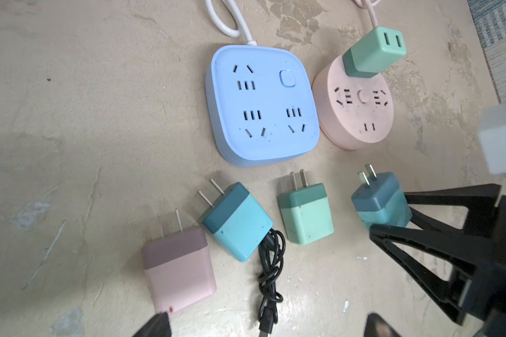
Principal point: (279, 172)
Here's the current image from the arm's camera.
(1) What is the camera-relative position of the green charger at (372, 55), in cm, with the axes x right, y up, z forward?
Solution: (10.1, 10.2, 22.5)
